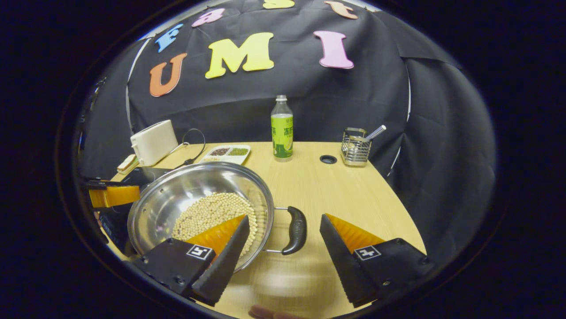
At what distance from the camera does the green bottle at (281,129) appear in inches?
15.0 inches
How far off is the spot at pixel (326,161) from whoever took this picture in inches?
17.0 inches
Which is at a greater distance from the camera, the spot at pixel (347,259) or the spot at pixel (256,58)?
the spot at pixel (256,58)
